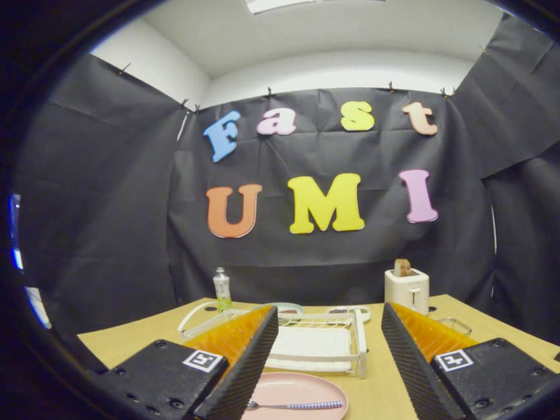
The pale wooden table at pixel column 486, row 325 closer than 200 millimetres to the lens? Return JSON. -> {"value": false}
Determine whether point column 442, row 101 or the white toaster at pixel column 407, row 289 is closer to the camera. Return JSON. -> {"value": "white toaster at pixel column 407, row 289"}
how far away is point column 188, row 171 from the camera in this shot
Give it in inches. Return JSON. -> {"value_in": 45.9}
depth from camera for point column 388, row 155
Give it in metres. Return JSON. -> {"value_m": 0.992}
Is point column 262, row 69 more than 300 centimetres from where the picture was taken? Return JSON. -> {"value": false}
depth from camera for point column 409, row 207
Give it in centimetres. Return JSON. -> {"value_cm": 90.0}
